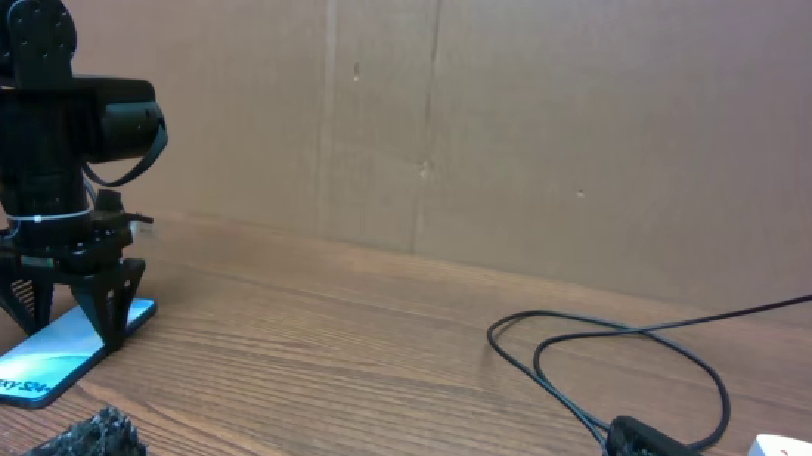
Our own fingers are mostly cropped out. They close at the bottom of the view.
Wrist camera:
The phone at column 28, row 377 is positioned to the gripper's left.
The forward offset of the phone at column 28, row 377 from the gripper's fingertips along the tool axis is 22.6 centimetres.
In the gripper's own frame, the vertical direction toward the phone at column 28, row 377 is down.
